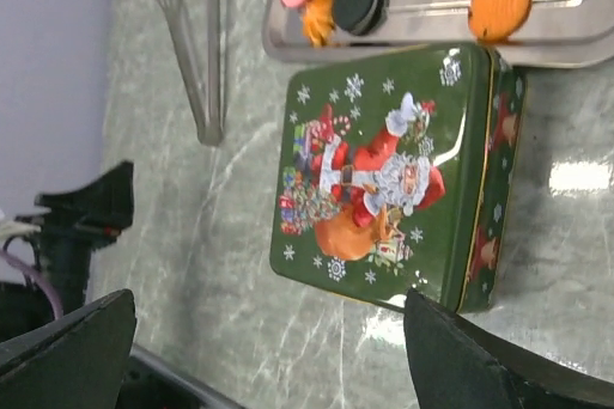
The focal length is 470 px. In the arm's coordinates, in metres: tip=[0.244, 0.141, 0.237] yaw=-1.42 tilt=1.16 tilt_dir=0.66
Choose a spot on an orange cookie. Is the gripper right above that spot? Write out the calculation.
Orange cookie: at (502, 1)
Going straight down, the gripper lands at: (542, 285)
Gap right in the picture ≈ -0.017 m
Gap up in the picture ≈ 0.191 m
Picture right, in the arm's axes = (cos(yaw), sin(yaw)) = (cos(-1.42), sin(-1.42)) = (0.150, -0.989)
Picture up, in the arm's axes = (-sin(yaw), cos(yaw)) = (0.989, 0.150)
Move = gap right × picture right + gap up × picture up = -0.017 × (0.150, -0.989) + 0.191 × (0.989, 0.150) = (0.186, 0.045) m
Goal = tip + move = (0.244, 0.141) + (0.186, 0.045) = (0.430, 0.186) m
Distance to move = √(0.186² + 0.045²) = 0.191 m
Lined up (within 0.02 m)? 0.191 ≥ 0.02, so no
